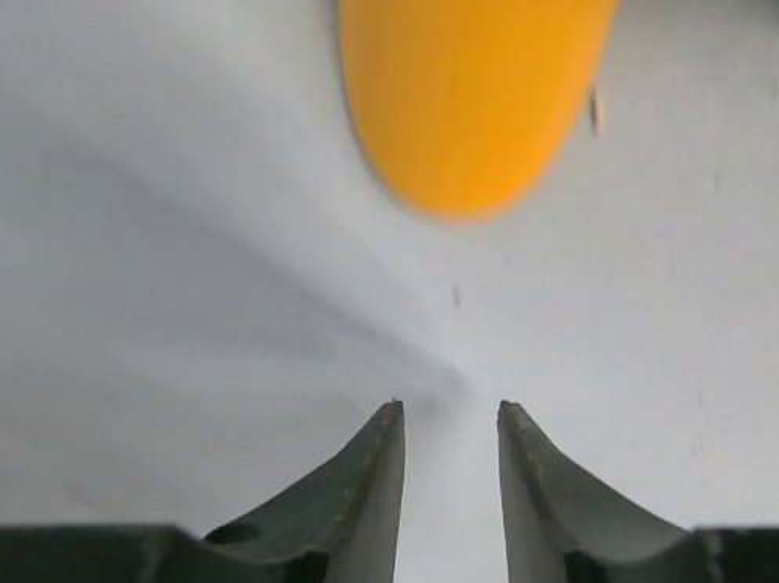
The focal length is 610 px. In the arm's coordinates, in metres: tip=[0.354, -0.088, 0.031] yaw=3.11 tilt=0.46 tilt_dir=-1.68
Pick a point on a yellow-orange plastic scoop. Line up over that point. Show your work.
Yellow-orange plastic scoop: pixel (471, 47)
Where the gripper would land: (451, 360)
Error right in the image ≈ 0.004 m
Error up in the image ≈ 0.078 m
Image right, in the arm's axes = (cos(yaw), sin(yaw)) = (cos(3.11), sin(3.11)) = (-1.000, 0.032)
Image up, in the arm's axes = (-sin(yaw), cos(yaw)) = (-0.032, -1.000)
Move = error right × image right + error up × image up = 0.004 × (-1.000, 0.032) + 0.078 × (-0.032, -1.000) = (-0.006, -0.078) m
New position = tip + move = (0.354, -0.088) + (-0.006, -0.078) = (0.348, -0.166) m
Distance to move = √((-0.006)² + (-0.078)²) = 0.078 m
Lined up before moving (within 0.02 m)? 0.078 ≥ 0.02, so no
